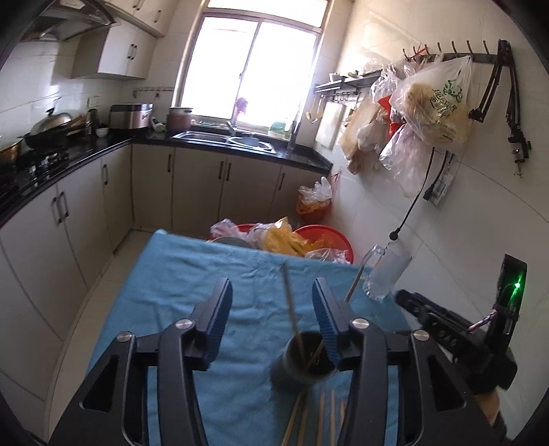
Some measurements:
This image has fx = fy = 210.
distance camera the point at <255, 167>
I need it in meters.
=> 1.364 m
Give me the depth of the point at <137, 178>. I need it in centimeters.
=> 129.9 cm
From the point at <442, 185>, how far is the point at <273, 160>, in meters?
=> 1.049 m
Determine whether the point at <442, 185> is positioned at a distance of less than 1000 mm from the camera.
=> Yes
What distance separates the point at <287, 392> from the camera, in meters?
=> 0.267 m
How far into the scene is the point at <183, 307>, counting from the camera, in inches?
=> 14.2 in
